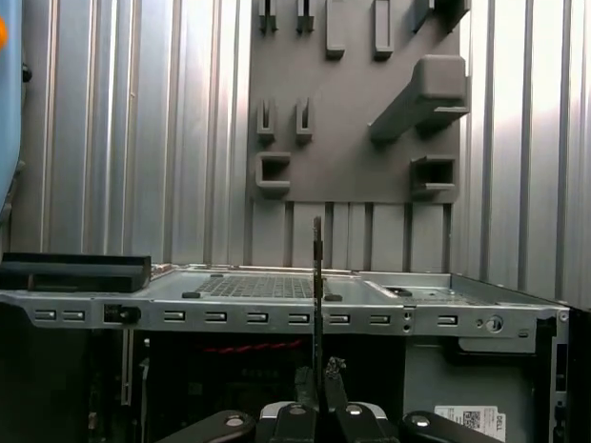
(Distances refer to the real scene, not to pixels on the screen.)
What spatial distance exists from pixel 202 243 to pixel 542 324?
28.3cm

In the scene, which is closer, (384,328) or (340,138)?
(384,328)

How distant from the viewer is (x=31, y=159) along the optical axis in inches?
14.41

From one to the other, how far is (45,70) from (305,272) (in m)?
0.322

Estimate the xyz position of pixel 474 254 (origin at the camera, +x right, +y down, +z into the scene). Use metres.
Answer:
(0.180, 0.034, 0.379)

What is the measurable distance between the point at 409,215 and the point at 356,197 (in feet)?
0.187

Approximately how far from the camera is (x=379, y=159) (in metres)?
0.371

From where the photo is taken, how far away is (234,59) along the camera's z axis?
0.374 meters

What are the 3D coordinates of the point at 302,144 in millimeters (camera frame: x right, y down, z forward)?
(7, -75, 369)

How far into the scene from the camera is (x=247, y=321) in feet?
0.660

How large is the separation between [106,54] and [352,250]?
310 mm

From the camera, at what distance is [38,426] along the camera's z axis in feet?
0.941

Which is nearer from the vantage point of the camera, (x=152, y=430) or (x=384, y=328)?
(x=384, y=328)

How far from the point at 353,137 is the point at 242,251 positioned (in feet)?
0.508

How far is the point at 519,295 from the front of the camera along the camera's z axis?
26.1 centimetres

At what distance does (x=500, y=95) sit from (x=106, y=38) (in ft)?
1.309

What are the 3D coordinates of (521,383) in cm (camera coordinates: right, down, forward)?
(13.4, 9.6, 22.0)

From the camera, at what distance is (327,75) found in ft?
1.214

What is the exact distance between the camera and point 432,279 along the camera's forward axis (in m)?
0.367

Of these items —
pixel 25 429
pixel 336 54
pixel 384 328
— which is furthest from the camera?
pixel 336 54

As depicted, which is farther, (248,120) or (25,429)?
(248,120)

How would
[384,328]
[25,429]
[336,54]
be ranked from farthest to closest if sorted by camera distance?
[336,54], [25,429], [384,328]

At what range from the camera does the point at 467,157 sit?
1.250 ft
